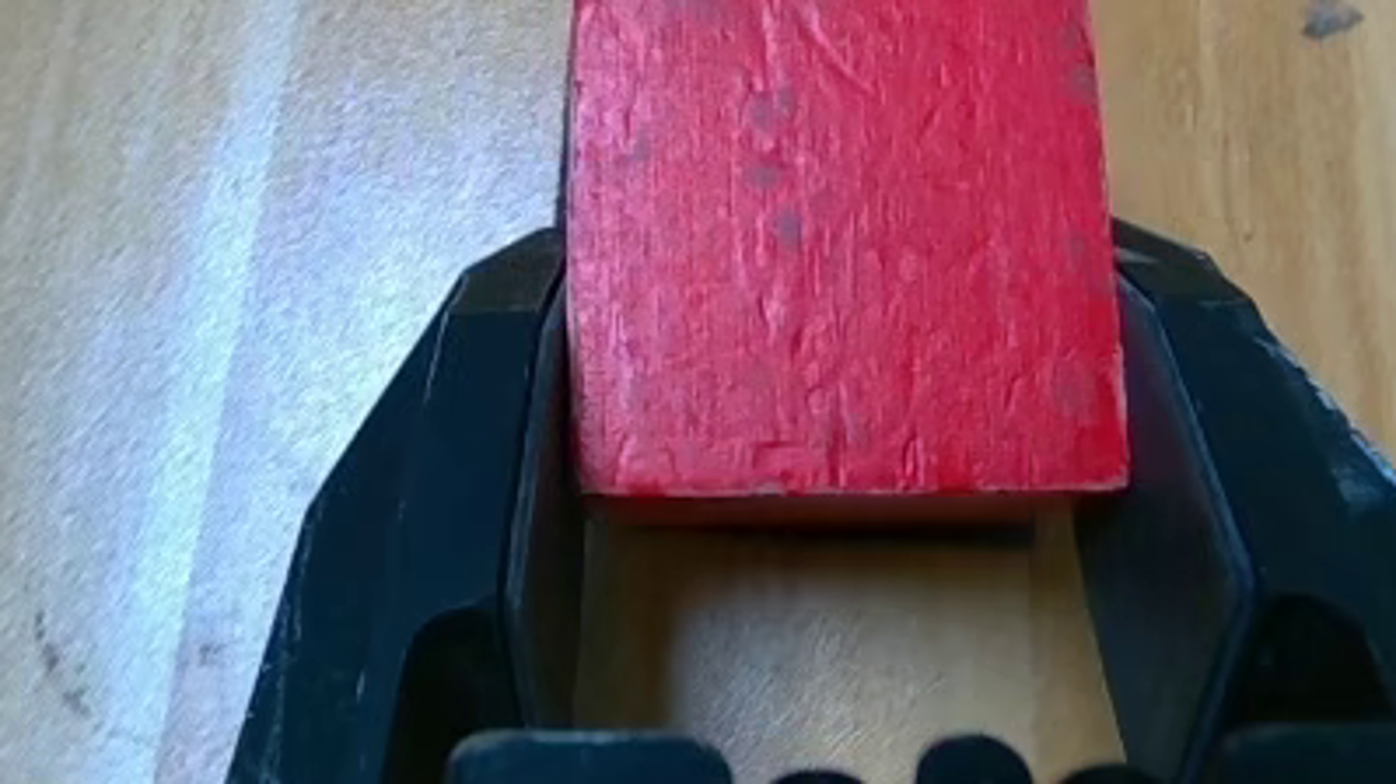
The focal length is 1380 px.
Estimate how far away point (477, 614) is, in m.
0.081
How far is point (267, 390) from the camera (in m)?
0.137
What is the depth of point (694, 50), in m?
0.109
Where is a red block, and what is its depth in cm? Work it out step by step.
Location: (844, 313)
Edge pixels: (567, 251), (1106, 241)
Apparent span = √((1106 - 567)² + (251 - 241)²) = 539 px
Actual span ≈ 4.1 cm
Depth = focal length × actual span / apparent span = 1380 × 4.1 / 539 = 10.5 cm
